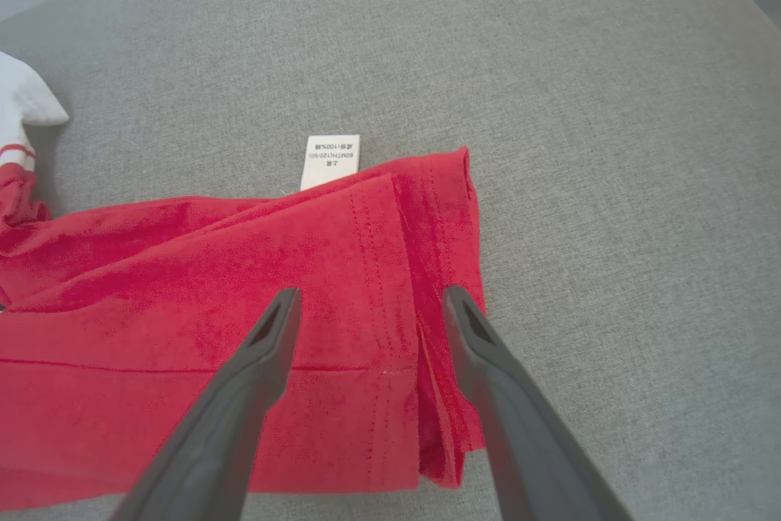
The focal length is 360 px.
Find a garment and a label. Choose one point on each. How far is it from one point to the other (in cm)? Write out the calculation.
Garment: pixel (174, 289), depth ≈ 15.4 cm
Label: pixel (330, 161), depth ≈ 16.6 cm
Difference in the image plane ≈ 9.0 cm
Depth difference = 16.6 - 15.4 = 1.2 cm
Distance = √(difference in the image plane² + depth difference²) = √(9.0² + 1.2²) = 9.1 cm
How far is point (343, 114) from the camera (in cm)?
18.3
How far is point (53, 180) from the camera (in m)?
0.189
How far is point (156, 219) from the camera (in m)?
0.161
